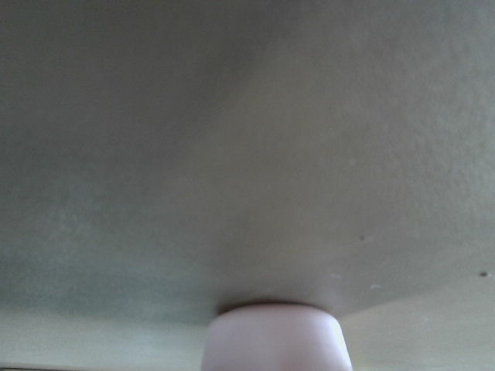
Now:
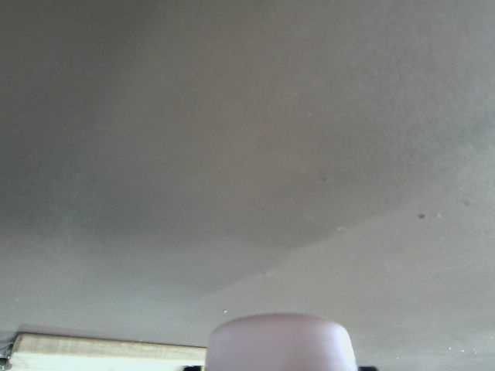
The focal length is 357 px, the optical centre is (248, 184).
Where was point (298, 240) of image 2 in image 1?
[319, 296]
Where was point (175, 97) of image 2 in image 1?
[142, 141]
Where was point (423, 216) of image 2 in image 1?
[485, 273]
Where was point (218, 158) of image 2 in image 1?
[214, 215]
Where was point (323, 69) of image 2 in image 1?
[384, 99]
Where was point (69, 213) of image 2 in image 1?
[23, 273]
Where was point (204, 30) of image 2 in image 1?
[181, 36]
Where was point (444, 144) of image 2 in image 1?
out of view
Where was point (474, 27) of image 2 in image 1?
out of view
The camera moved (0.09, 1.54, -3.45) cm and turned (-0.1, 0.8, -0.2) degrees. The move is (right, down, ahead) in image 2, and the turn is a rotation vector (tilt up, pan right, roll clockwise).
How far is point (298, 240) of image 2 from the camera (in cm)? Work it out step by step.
Same point in image 1: (319, 296)
Lens distortion: small
With the camera's turn undone = (319, 296) rotated by (0.1, -0.8, 0.2) degrees = (313, 295)
Shift in y = 295 - 240 = 55 px
Pixels from centre = 295 - 184 = 111 px
Depth = (focal length * move down - pixels from centre * move ahead) / shift = (357 * 1.54 - 111 * (-3.45)) / 55 = (549.78 - (-382.95)) / 55 = 932.73 / 55 = 17.0 cm
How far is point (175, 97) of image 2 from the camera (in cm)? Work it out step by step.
Same point in image 1: (142, 141)
Lens distortion: small
With the camera's turn undone = (142, 141) rotated by (0.1, -0.8, 0.2) degrees = (137, 140)
Shift in y = 140 - 97 = 43 px
Pixels from centre = 140 - 184 = -44 px
Depth = (focal length * move down - pixels from centre * move ahead) / shift = (357 * 1.54 - (-44) * (-3.45)) / 43 = (549.78 - 151.8) / 43 = 397.98 / 43 = 9.3 cm
